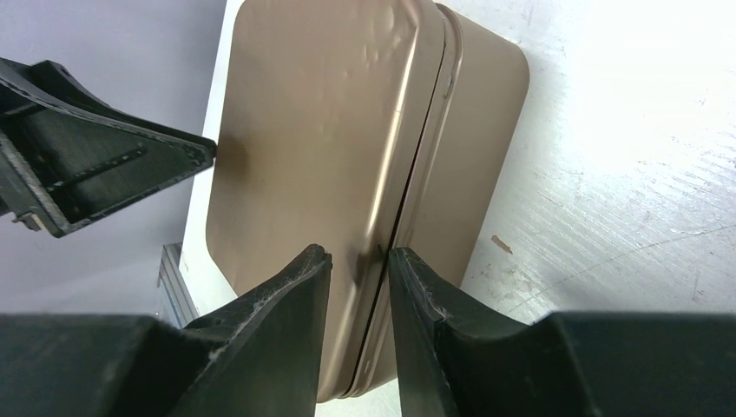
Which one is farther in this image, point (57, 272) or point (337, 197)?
point (57, 272)

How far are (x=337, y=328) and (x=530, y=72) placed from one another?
13.9 centimetres

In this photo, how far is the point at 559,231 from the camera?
160 mm

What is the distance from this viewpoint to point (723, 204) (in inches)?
4.78

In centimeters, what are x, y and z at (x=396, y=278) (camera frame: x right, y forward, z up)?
(1.0, 12.2, -2.3)

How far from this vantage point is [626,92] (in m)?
0.14

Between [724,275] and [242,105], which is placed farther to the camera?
[242,105]

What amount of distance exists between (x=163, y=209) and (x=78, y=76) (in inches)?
8.28

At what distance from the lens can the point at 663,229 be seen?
13.3 centimetres

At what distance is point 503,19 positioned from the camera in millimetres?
174

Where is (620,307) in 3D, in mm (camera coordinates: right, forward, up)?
(98, 144, -38)

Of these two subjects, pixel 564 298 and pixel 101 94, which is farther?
pixel 101 94

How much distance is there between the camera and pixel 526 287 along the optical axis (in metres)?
0.17

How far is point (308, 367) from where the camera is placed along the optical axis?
4.03 inches

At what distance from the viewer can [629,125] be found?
0.458 feet

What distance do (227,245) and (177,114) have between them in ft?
1.11

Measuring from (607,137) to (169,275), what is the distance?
0.60 meters
